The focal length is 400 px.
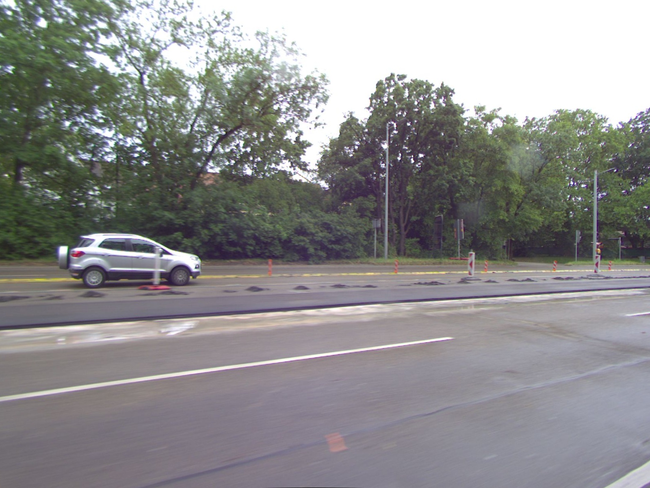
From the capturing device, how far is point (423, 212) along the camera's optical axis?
36907 millimetres

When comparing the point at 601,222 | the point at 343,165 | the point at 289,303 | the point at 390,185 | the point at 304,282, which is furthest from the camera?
the point at 601,222

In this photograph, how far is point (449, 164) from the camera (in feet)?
130

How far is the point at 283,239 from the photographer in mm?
26766

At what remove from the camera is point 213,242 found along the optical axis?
2483cm

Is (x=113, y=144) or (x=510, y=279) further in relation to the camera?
(x=113, y=144)

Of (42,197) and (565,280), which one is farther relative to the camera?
(42,197)

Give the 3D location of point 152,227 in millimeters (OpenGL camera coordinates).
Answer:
(-9766, 901, -22423)

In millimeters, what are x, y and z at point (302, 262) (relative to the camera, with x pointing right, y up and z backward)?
(-1463, -1128, -25831)

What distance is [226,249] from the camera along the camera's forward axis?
2827 centimetres

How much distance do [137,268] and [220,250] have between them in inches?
499

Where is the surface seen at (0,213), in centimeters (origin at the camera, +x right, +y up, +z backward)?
(-1527, 139, -1847)

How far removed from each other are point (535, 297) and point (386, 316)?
21.9 feet

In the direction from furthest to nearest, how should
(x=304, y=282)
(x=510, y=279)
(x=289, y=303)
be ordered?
(x=510, y=279), (x=304, y=282), (x=289, y=303)

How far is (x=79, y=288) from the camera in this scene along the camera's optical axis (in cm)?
1109

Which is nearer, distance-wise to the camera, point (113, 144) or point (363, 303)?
point (363, 303)

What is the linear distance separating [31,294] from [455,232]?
1217 inches

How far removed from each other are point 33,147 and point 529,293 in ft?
76.8

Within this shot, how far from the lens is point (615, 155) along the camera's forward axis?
207 feet

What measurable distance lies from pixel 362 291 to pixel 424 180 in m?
29.8

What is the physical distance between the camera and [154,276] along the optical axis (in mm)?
11996

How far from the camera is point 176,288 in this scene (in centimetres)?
1124

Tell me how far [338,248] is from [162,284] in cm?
1784
